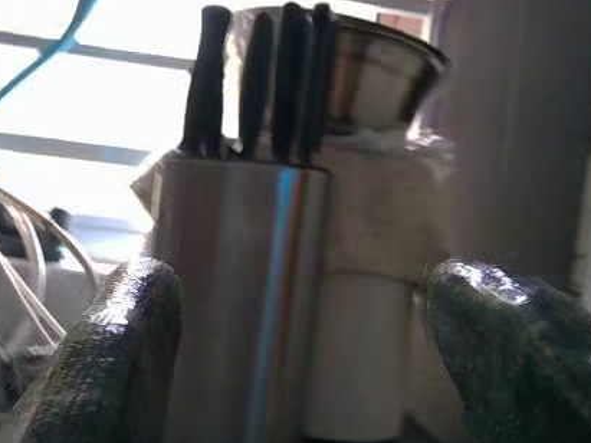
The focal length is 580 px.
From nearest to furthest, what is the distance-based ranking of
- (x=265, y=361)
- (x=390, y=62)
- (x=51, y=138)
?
(x=265, y=361) → (x=390, y=62) → (x=51, y=138)

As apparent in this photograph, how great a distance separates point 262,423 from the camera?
33.5 cm

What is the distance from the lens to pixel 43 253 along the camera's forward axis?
57.0cm

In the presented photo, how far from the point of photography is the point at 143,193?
1.498 feet

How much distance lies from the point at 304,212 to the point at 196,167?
0.235 ft

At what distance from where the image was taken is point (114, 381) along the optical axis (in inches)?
2.35

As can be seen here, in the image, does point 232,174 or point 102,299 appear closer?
point 102,299

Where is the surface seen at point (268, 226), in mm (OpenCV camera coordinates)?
(-17, 3, 337)

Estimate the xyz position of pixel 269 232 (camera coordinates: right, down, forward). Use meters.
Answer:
(-0.016, 0.006, 0.337)

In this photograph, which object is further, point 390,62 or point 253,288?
point 390,62

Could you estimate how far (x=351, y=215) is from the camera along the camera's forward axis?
45.7 cm

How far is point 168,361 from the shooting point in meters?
0.09

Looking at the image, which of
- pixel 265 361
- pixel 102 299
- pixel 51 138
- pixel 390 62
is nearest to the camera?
pixel 102 299

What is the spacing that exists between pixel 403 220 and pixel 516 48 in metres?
0.26

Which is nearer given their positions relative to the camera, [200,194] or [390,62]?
[200,194]

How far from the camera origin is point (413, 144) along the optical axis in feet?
1.59

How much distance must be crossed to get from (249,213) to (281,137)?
7.0 centimetres

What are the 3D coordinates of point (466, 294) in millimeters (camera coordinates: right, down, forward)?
(26, 11, 89)

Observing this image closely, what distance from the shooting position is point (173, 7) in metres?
0.60

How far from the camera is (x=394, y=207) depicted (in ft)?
1.54

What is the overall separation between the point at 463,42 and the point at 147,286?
2.067 feet

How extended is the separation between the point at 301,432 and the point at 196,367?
79 mm

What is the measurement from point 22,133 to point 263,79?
31.6cm
